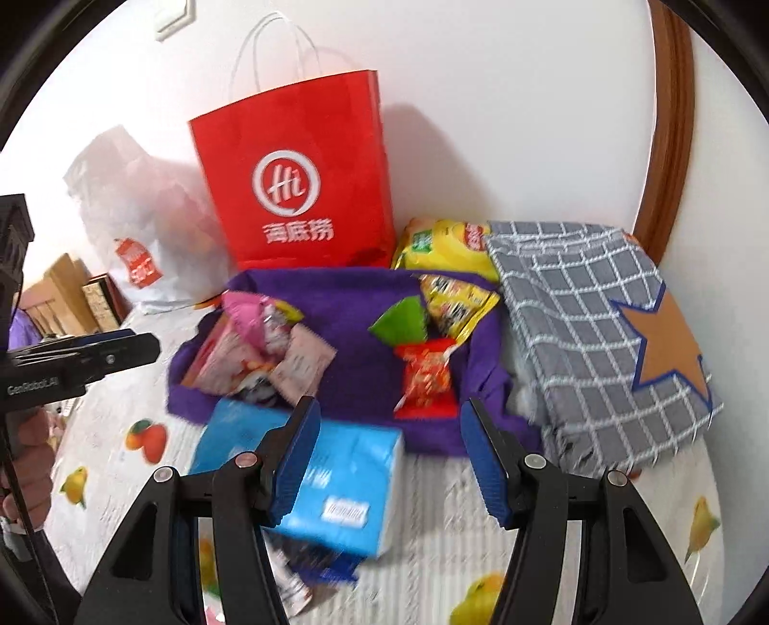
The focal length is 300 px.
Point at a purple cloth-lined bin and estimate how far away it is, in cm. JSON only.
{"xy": [361, 387], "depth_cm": 28.0}
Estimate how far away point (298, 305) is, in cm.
37.4
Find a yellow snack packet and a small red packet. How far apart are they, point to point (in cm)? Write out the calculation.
Yellow snack packet: at (457, 305), depth ≈ 29.3 cm
Small red packet: at (428, 391), depth ≈ 24.8 cm
Gap across the image ≈ 8.5 cm
Depth gap = 29.3 - 24.8 = 4.5 cm
Total distance = √(gap across the image² + depth gap²) = √(8.5² + 4.5²) = 9.6 cm
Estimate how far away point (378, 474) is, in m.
0.169
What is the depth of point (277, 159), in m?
0.275
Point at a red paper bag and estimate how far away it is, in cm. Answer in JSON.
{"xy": [294, 159], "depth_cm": 27.4}
